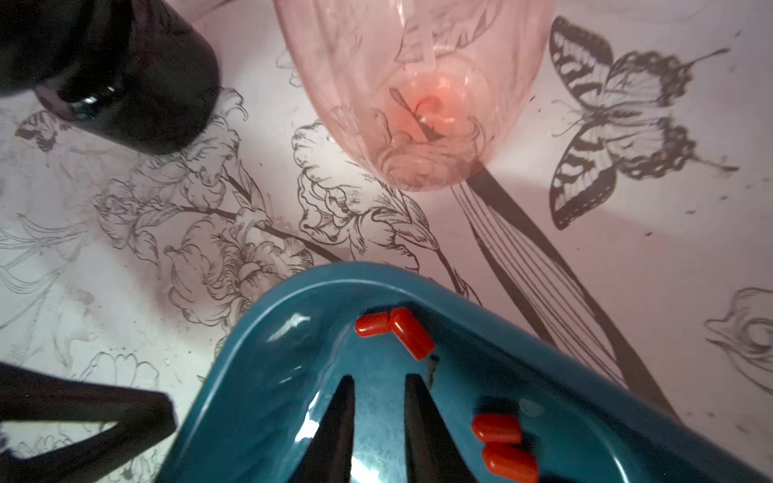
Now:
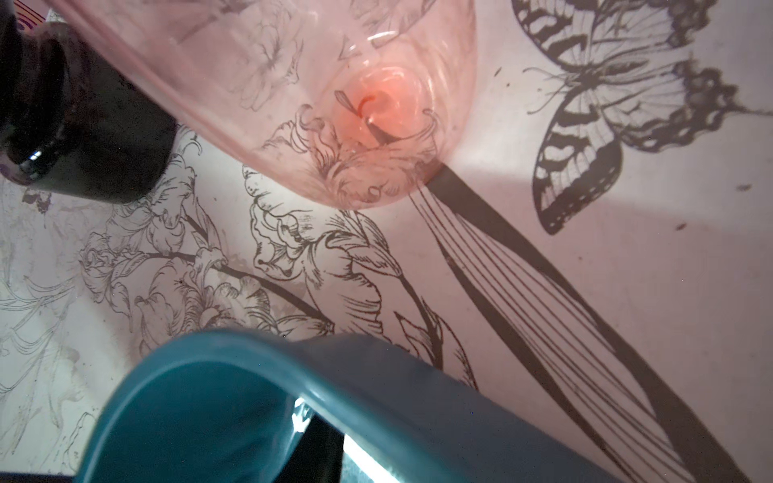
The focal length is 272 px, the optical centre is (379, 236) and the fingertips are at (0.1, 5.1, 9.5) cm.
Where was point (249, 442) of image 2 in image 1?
[302, 373]
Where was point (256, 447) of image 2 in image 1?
[305, 376]
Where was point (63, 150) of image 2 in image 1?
[118, 98]
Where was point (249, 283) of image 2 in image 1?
[294, 243]
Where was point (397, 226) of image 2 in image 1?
[438, 210]
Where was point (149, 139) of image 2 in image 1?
[192, 96]
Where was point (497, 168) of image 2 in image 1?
[524, 174]
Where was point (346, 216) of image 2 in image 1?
[392, 196]
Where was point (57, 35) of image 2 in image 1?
out of view
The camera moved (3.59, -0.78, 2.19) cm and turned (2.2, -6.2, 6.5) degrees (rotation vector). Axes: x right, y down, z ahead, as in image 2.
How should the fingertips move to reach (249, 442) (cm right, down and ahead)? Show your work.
Match in image 1: (302, 373)
Lens distortion: small
Corrected for the turn = (302, 373) rotated by (-2.2, 6.2, -6.5) degrees = (348, 389)
Disparity in x = 348 - 249 = 99 px
Pixels from centre = 348 - 379 = -31 px
Depth = (focal length · move right - pixels from centre · move ahead) / disparity = (272 · 3.59 - (-31) · 2.19) / 99 = (976.48 - (-67.89)) / 99 = 1044.37 / 99 = 10.5 cm
Right of the camera ≈ -5.0 cm
Down from the camera ≈ 7.4 cm
Offset = (right, down, depth) - fingertips = (-5.0, 7.4, 10.5) - (0.1, 5.1, 9.5) = (-5.1, 2.3, 1.0) cm
Between the fingers? no
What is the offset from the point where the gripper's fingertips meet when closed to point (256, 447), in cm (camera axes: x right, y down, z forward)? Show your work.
Match in image 1: (305, 376)
Lens distortion: small
Corrected for the turn = (305, 376) rotated by (-2.2, 6.2, -6.5) degrees = (351, 392)
Disparity in x = 351 - 256 = 95 px
Pixels from centre = 351 - 379 = -28 px
Depth = (focal length · move right - pixels from centre · move ahead) / disparity = (272 · 3.59 - (-28) · 2.19) / 95 = (976.48 - (-61.32)) / 95 = 1037.8 / 95 = 10.9 cm
Right of the camera ≈ -5.0 cm
Down from the camera ≈ 7.9 cm
Offset = (right, down, depth) - fingertips = (-5.0, 7.9, 10.9) - (0.1, 5.1, 9.5) = (-5.1, 2.8, 1.4) cm
Between the fingers? no
